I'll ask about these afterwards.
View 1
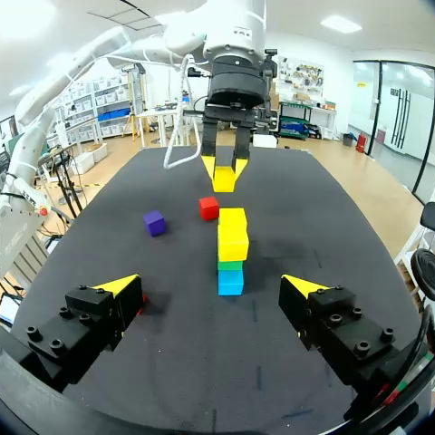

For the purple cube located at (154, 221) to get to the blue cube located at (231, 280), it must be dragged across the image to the right.
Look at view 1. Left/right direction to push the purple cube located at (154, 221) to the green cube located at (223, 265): right.
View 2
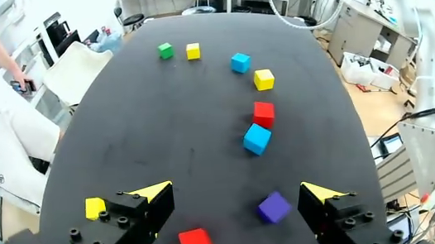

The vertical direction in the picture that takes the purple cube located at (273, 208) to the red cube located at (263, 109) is up.
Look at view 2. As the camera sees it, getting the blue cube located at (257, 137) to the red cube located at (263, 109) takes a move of 0.013 meters to the right, 0.042 meters up and 0.031 meters forward.
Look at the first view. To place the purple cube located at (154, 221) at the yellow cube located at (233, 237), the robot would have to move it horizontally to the right in the image.
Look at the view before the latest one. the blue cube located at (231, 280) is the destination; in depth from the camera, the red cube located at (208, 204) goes closer
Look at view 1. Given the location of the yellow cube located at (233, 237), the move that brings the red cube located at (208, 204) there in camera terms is 0.032 meters to the right, 0.040 meters down and 0.154 meters back.
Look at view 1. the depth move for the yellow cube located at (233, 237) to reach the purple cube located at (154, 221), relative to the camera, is farther
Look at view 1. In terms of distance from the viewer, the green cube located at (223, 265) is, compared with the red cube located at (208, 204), closer.
